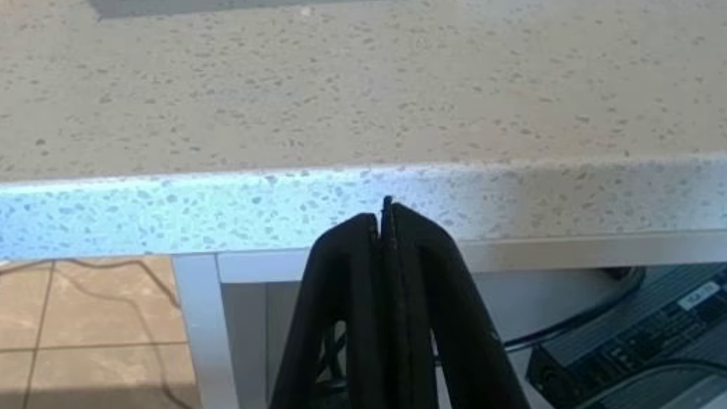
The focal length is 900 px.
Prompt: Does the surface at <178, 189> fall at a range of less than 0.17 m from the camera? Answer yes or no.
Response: no

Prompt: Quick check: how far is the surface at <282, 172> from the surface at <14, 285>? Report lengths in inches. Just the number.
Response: 44.5

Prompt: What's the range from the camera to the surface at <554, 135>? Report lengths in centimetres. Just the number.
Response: 34.1

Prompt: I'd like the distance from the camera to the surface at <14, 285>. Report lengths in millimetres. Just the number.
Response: 1329

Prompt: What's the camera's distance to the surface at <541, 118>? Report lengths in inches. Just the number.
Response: 13.7

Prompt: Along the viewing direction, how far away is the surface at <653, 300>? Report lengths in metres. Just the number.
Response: 0.701

